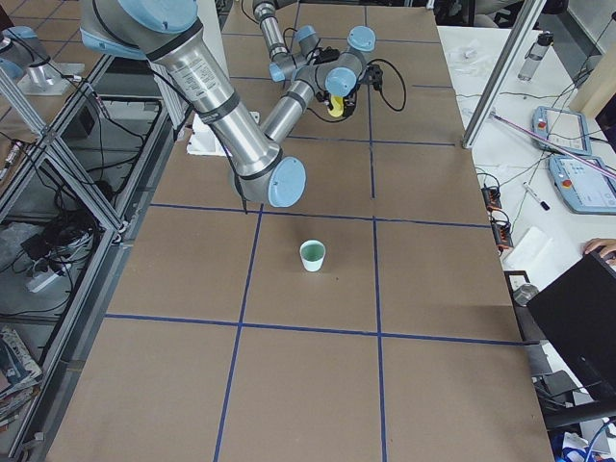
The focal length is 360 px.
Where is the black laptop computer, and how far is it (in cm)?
(576, 314), 83.1 cm
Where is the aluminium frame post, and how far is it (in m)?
(530, 16), 1.015 m
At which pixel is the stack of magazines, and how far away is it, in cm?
(20, 375), 152.2 cm
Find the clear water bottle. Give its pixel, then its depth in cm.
(534, 56), 182.6 cm
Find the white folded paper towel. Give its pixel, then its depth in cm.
(535, 251), 126.4 cm
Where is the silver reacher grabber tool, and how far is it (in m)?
(566, 150), 1.519 m
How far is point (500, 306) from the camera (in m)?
1.06
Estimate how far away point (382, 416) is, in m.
0.89
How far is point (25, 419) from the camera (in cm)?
153.0
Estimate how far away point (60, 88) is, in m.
1.69
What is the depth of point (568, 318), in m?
0.86
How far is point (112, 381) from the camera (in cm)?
93.5
